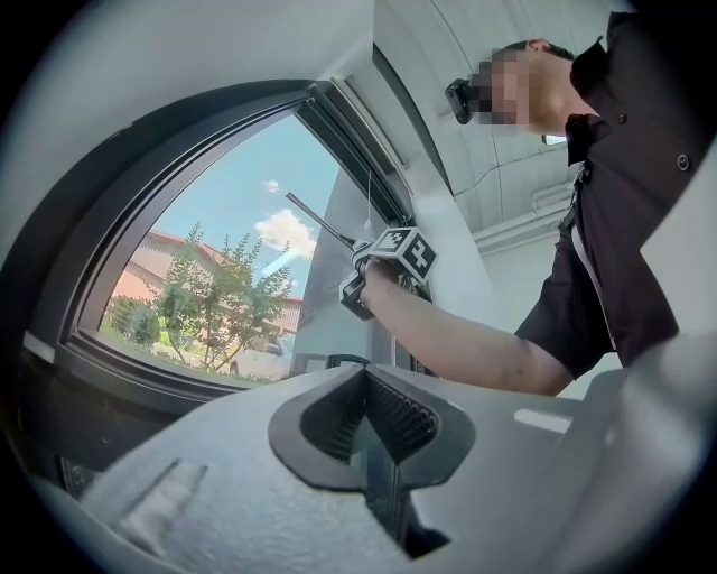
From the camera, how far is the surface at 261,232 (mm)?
306 mm

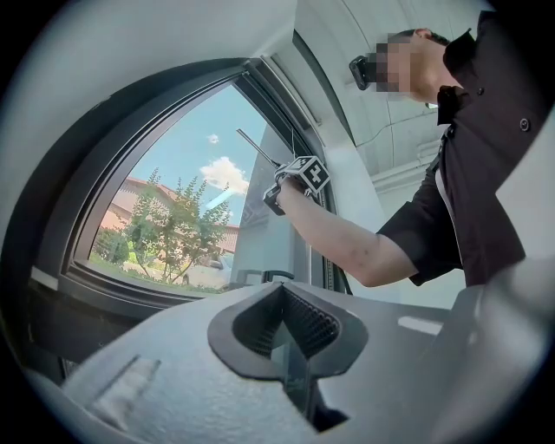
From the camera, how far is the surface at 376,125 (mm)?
1287 mm

